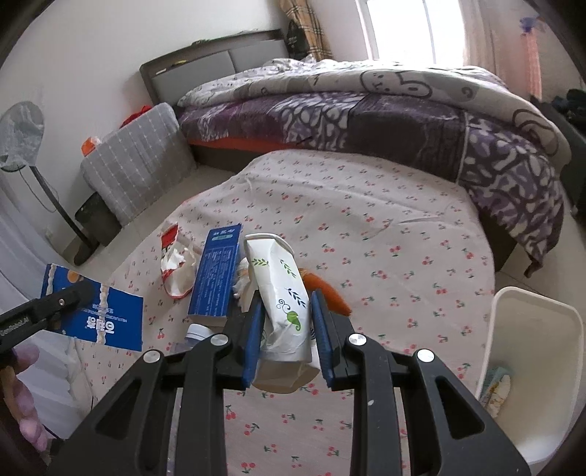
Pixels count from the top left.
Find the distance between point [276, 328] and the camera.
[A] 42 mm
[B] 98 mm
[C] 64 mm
B

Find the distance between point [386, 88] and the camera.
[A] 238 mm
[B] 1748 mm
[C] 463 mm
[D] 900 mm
C

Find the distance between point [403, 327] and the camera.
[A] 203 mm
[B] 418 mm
A

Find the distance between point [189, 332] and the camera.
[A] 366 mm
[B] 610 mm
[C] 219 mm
C

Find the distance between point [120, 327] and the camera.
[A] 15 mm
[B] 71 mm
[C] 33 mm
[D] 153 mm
D

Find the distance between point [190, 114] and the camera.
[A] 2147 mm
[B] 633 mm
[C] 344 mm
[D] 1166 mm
D

